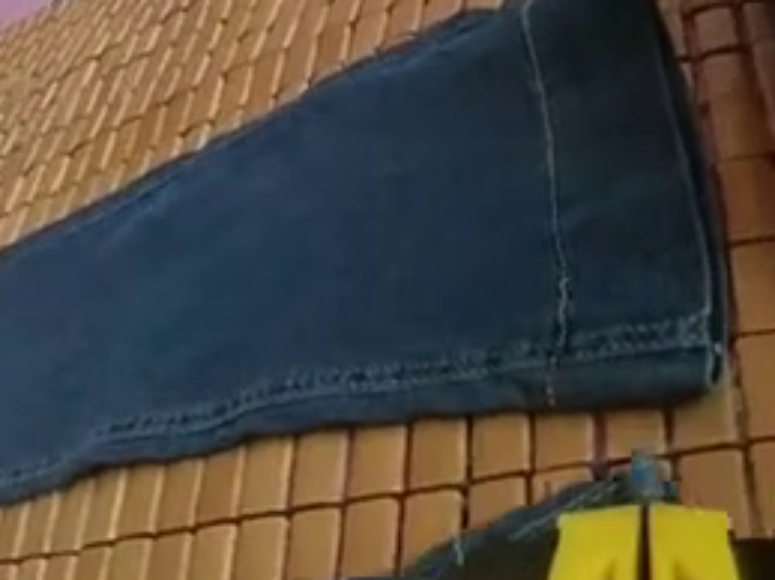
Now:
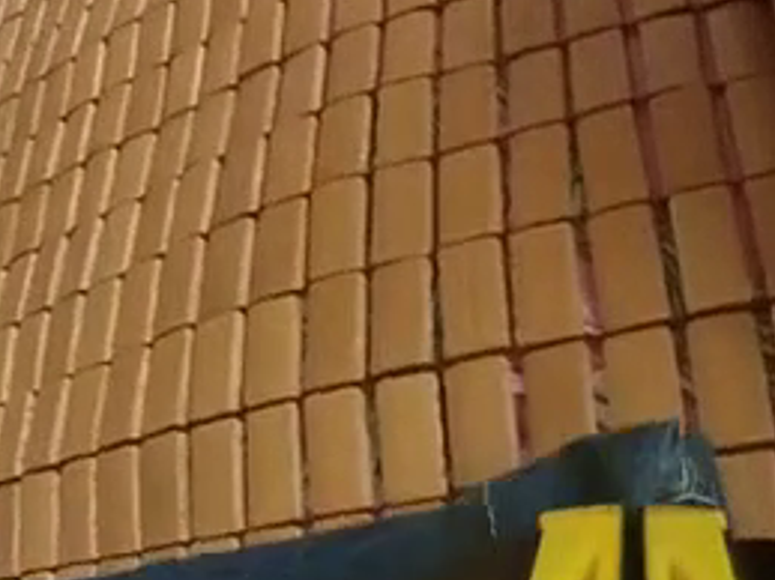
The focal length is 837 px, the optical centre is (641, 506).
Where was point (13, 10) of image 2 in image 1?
[141, 52]
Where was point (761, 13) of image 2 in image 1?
[745, 61]
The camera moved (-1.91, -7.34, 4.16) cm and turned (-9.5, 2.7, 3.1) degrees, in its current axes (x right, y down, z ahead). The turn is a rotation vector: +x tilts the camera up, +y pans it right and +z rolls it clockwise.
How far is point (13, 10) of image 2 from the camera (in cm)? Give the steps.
In image 1: (141, 52)
Lens distortion: too large to triangulate
Depth ≈ 34.1 cm
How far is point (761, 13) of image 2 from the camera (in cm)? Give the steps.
In image 1: (745, 61)
Lens distortion: too large to triangulate
Depth ≈ 22.2 cm
